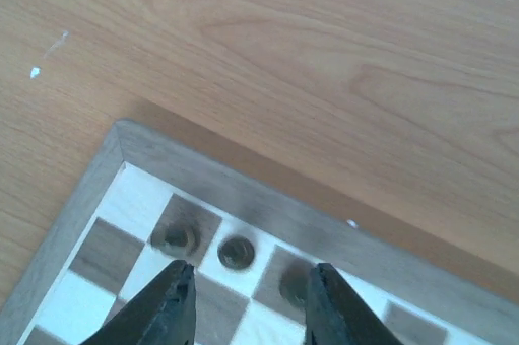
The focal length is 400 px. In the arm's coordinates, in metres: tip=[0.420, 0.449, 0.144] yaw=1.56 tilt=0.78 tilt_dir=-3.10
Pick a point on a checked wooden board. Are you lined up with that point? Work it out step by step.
Checked wooden board: pixel (144, 185)
Going straight down, the gripper lands at: (268, 272)
Gap right in the picture ≈ -0.065 m
Gap up in the picture ≈ 0.045 m
Picture right, in the arm's axes = (cos(yaw), sin(yaw)) = (cos(1.56), sin(1.56)) = (0.011, 1.000)
Picture up, in the arm's axes = (-sin(yaw), cos(yaw)) = (-1.000, 0.011)
Move = gap right × picture right + gap up × picture up = -0.065 × (0.011, 1.000) + 0.045 × (-1.000, 0.011) = (-0.046, -0.065) m
Goal = tip + move = (0.420, 0.449) + (-0.046, -0.065) = (0.374, 0.384) m
Distance to move = √((-0.046)² + (-0.065)²) = 0.080 m
Lined up (within 0.02 m)? 0.080 ≥ 0.02, so no
